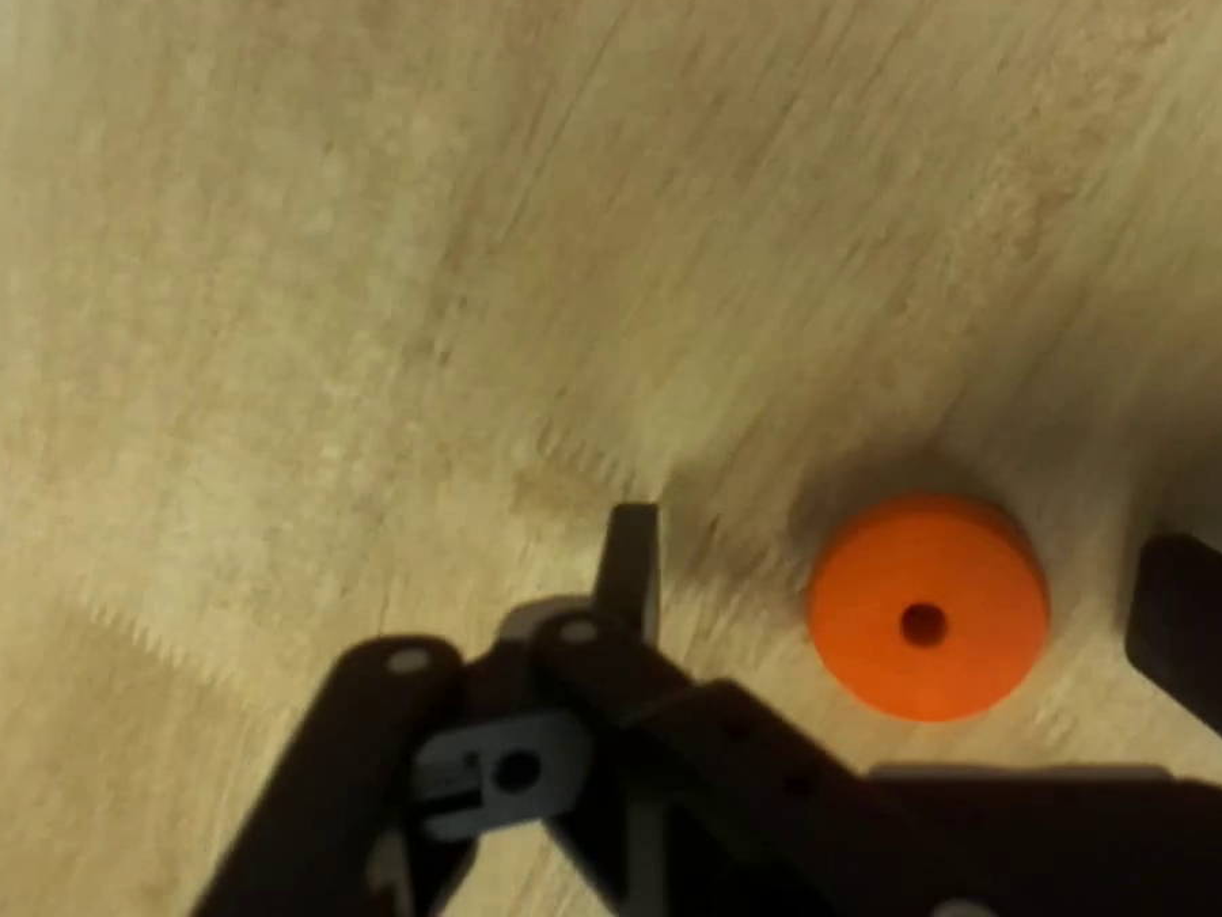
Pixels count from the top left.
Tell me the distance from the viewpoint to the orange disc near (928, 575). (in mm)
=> 151 mm.
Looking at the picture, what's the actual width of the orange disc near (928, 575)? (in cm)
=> 3.7 cm.
